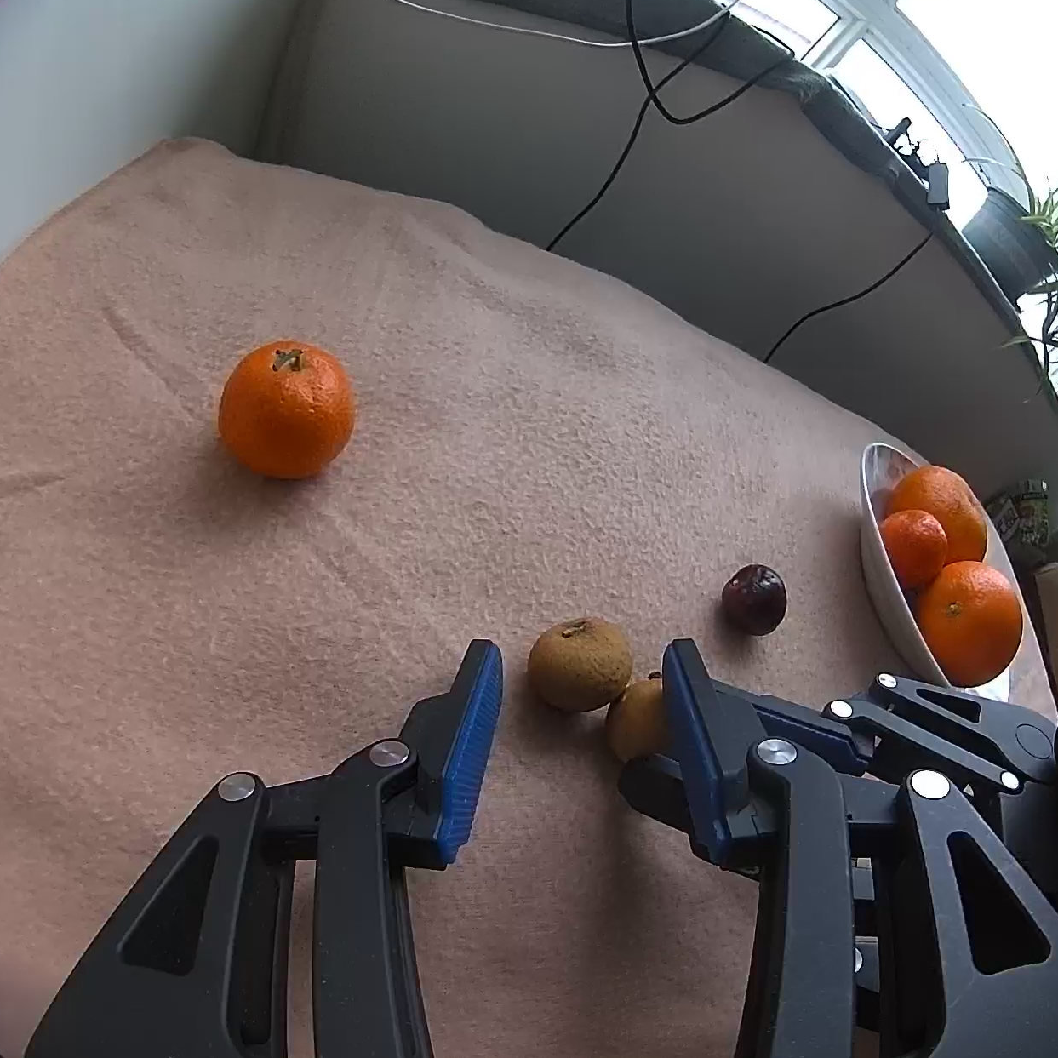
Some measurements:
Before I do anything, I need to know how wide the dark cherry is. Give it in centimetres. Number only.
2.5
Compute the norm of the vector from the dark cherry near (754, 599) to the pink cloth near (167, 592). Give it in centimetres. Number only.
17.2
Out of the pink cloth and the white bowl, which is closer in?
pink cloth
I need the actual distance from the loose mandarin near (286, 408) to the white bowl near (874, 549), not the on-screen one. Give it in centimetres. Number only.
23.3
